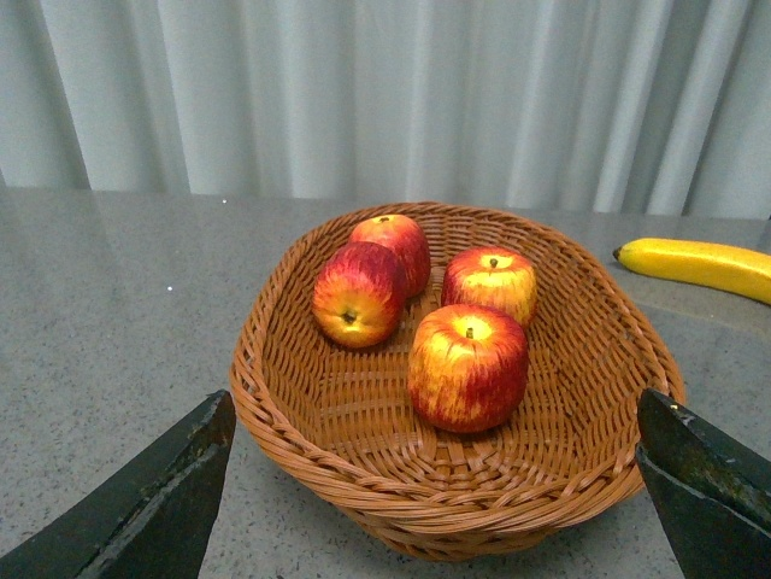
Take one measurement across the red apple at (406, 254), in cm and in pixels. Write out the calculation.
Actual span ≈ 6.8 cm
Edge pixels: (370, 219), (429, 276)
Span in the image = sqrt((429 - 370)^2 + (276 - 219)^2) = 82 px
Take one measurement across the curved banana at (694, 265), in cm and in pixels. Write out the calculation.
Actual span ≈ 4.1 cm
Edge pixels: (690, 283), (700, 242)
Span in the image = sqrt((700 - 690)^2 + (283 - 242)^2) = 42 px
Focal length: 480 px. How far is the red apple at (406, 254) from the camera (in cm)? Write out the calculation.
Distance = focal length * actual span / span in the image = 480 * 6.8 / 82 = 39.8 cm
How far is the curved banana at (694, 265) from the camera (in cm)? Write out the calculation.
Distance = focal length * actual span / span in the image = 480 * 4.1 / 42 = 46.9 cm
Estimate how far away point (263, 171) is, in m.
0.714
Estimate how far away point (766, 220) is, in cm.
64.1
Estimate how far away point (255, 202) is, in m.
0.667
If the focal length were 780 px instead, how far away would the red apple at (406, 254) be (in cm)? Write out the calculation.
Distance = focal length * actual span / span in the image = 780 * 6.8 / 82 = 64.7 cm
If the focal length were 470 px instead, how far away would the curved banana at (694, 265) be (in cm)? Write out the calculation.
Distance = focal length * actual span / span in the image = 470 * 4.1 / 42 = 45.9 cm
